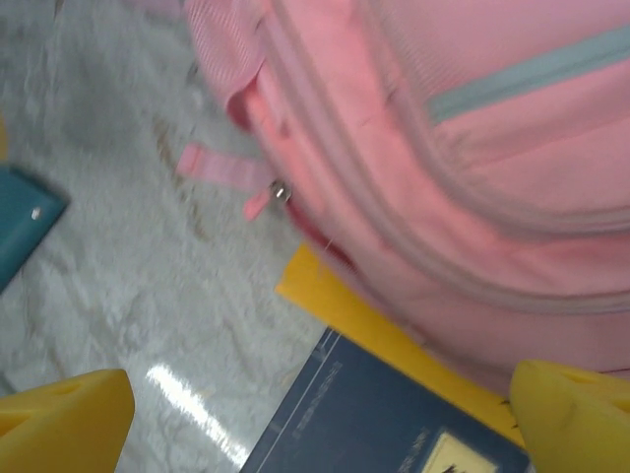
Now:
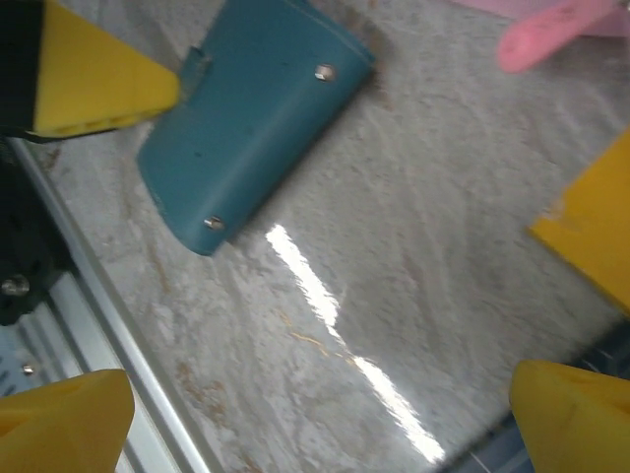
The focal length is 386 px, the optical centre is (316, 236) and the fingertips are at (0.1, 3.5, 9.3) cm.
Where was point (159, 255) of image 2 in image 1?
[59, 356]
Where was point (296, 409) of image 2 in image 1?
[166, 438]
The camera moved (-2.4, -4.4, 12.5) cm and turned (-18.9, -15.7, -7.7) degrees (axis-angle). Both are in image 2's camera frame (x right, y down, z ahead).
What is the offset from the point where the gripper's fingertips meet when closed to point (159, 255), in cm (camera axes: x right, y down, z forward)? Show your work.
In image 1: (59, 356)
Lens distortion: small
Corrected for the turn = (59, 356) rotated by (18.9, 15.7, 7.7) degrees = (193, 195)
Parallax in y = 195 - 255 = -60 px
Pixels from centre = 195 - 236 = -41 px
Depth = (focal length × move down - pixels from centre × move ahead) / parallax = (386 × (-4.4) - (-41) × 12.5) / (-60) = (-1698.4 - (-512.5)) / (-60) = -1185.9 / (-60) = 19.8 cm
Right of the camera = (x - centre x) × depth / focal length = (159 - 316) × 19.8 / 386 = -8.1 cm
Down from the camera = (y - centre y) × depth / focal length = (255 - 236) × 19.8 / 386 = 1.0 cm
Offset = (right, down, depth) - fingertips = (-8.1, 1.0, 19.8) - (0.1, 3.5, 9.3) = (-8.2, -2.5, 10.5) cm
Between the fingers? no
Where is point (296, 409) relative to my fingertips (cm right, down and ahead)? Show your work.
In image 1: (166, 438)
Lens distortion: small
Corrected for the turn = (166, 438) rotated by (18.9, 15.7, 7.7) degrees = (274, 276)
Parallax in y = 276 - 409 = -133 px
Pixels from centre = 276 - 236 = 40 px
Depth = (focal length × move down - pixels from centre × move ahead) / parallax = (386 × (-4.4) - 40 × 12.5) / (-133) = (-1698.4 - 500) / (-133) = -2198.4 / (-133) = 16.5 cm
Right of the camera = (x - centre x) × depth / focal length = (296 - 316) × 16.5 / 386 = -0.9 cm
Down from the camera = (y - centre y) × depth / focal length = (409 - 236) × 16.5 / 386 = 7.4 cm
Offset = (right, down, depth) - fingertips = (-0.9, 7.4, 16.5) - (0.1, 3.5, 9.3) = (-1.0, 3.9, 7.2) cm
Between the fingers? no
